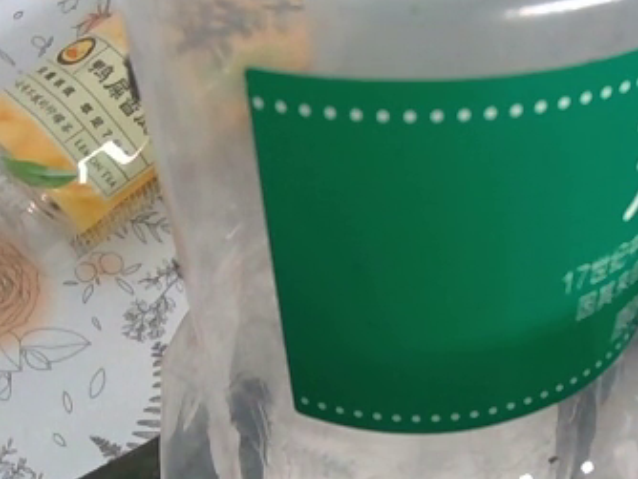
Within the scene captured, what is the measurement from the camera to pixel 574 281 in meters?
0.069

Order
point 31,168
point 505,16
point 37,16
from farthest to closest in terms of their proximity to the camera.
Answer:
point 37,16 → point 31,168 → point 505,16

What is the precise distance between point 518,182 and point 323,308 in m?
0.022

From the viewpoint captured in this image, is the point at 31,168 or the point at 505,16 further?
the point at 31,168

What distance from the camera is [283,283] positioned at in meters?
0.072

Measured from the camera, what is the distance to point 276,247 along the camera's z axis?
0.070 m

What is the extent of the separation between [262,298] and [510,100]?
0.104 ft

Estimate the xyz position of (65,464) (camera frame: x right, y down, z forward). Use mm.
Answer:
(-101, 91, 307)

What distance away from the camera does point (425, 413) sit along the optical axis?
0.075 metres

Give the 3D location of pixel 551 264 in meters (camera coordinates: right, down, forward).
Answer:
(0.021, 0.002, 0.067)

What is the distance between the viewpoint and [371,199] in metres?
0.064

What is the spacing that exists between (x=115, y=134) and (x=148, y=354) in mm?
97

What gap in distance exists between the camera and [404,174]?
0.062 meters

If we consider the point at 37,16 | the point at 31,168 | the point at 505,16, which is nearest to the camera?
the point at 505,16

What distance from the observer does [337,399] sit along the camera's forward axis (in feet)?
0.251

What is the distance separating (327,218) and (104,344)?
0.272m

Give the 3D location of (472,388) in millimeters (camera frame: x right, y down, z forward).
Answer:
(15, 15, 73)

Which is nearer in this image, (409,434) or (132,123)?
(409,434)

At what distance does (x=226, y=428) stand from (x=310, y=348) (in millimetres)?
17

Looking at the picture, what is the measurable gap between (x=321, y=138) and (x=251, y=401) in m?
0.033

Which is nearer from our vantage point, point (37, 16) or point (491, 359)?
point (491, 359)

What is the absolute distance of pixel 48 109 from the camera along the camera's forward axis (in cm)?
27.1

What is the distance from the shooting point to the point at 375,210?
0.211 ft
